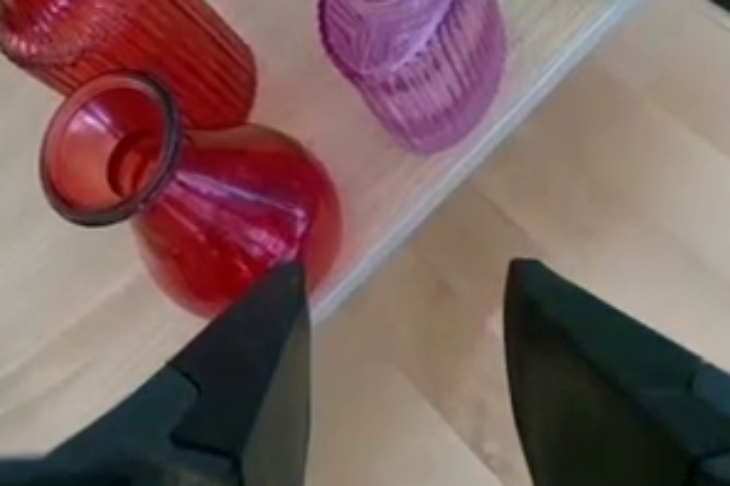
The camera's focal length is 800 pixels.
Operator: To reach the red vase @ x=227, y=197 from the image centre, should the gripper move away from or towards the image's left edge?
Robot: Towards
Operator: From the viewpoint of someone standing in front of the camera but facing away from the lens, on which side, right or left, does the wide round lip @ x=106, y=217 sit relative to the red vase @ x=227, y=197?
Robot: Left
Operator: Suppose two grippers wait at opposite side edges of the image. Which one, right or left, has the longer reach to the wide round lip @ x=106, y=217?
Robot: Right
